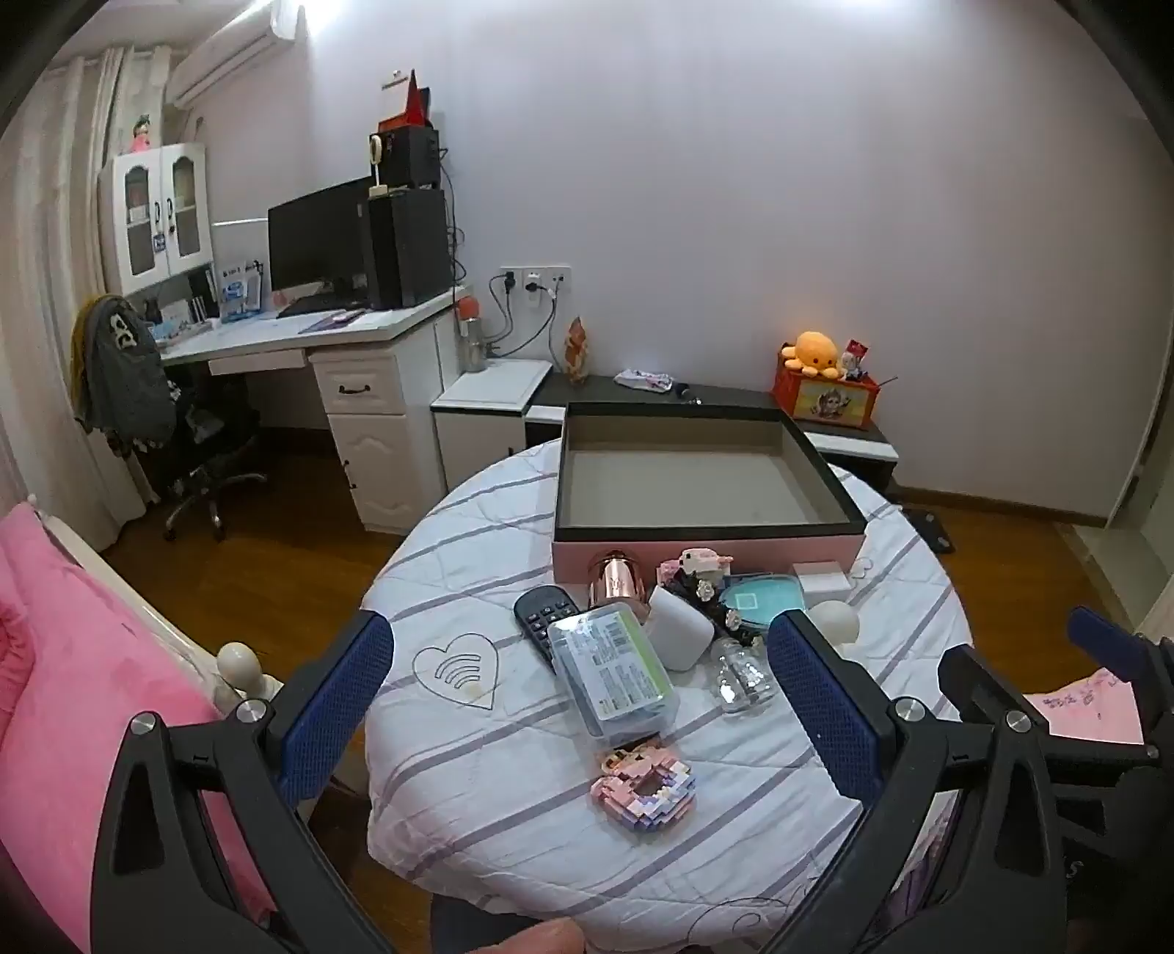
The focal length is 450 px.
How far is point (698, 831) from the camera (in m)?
0.201
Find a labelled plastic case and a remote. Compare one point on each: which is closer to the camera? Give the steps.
Labelled plastic case: pixel (621, 690), depth ≈ 24.9 cm
Remote: pixel (540, 607), depth ≈ 34.3 cm
Depths: 24.9 < 34.3
Closer: labelled plastic case
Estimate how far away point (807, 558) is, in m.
0.363
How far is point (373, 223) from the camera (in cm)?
107.3
